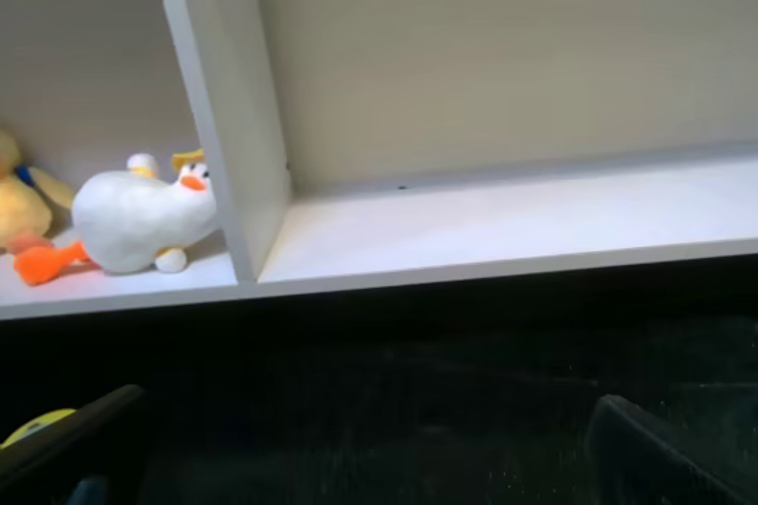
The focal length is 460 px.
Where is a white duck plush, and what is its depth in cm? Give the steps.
Pixel: (143, 218)
Opposite edges: (110, 172), (119, 273)
Span in the image = sqrt((119 - 110)**2 + (273 - 172)**2) = 101 px
Physical span ~ 7.5 cm
Depth = focal length * physical span / span in the image = 460 * 7.5 / 101 = 34.2 cm
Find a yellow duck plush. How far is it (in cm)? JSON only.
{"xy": [6, 215], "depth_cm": 39.7}
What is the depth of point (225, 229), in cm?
29.9
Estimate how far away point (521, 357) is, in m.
0.350
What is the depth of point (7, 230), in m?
0.400
